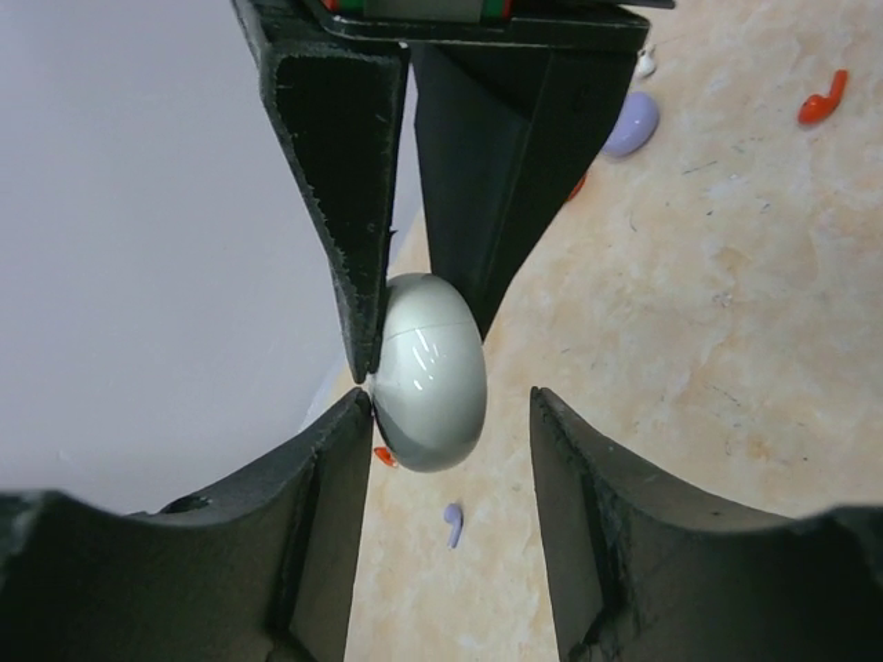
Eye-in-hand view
From the wrist camera's view, on which side of the gripper, left or right, could another object sit without sharing the red earbud at (x=822, y=102)'s side?
Left.

If the red earbud at (x=822, y=102) were pushed a little toward the left edge of the frame, would it get farther from the centre?
No.

